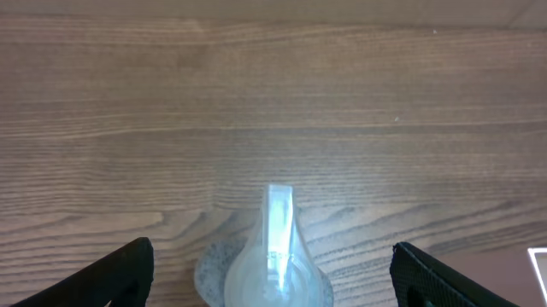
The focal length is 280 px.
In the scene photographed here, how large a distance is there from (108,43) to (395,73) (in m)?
0.361

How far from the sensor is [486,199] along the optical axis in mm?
296

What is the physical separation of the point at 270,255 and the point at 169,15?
35.7cm

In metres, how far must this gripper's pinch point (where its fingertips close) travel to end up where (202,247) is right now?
0.179

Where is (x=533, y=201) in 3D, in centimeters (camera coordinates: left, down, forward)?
(-28.2, 5.2, 29.9)

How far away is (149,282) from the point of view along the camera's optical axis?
9.4 cm

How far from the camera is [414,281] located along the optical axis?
81mm

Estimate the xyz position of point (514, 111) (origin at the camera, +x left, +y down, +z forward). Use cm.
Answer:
(-30.2, -5.4, 34.6)

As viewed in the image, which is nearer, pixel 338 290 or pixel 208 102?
pixel 338 290

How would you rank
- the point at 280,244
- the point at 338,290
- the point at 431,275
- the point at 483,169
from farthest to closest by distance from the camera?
the point at 483,169, the point at 338,290, the point at 280,244, the point at 431,275

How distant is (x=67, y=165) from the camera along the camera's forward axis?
274mm

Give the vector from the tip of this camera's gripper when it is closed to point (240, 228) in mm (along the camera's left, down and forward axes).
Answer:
(31, 36, 168)

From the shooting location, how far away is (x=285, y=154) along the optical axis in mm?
297

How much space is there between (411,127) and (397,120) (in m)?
0.017

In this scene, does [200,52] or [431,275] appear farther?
[200,52]

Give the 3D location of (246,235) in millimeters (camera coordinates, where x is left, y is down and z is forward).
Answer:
(26, 77, 260)

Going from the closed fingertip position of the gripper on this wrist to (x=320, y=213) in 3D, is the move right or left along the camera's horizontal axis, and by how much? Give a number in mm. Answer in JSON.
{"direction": "right", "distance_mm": 47}

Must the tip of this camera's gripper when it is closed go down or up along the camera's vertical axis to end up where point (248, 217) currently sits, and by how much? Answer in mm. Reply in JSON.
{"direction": "down", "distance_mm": 27}

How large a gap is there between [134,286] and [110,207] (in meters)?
0.210

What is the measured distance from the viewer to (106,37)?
0.341 m

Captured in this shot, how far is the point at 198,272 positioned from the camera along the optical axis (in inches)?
6.30

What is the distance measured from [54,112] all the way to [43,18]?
0.471 ft

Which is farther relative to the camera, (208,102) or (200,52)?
(200,52)

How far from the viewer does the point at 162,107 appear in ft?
1.012

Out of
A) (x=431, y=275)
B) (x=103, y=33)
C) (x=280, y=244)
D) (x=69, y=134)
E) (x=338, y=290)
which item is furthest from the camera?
(x=103, y=33)

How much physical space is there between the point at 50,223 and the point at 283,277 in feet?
0.849

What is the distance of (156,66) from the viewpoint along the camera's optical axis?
1.078 feet
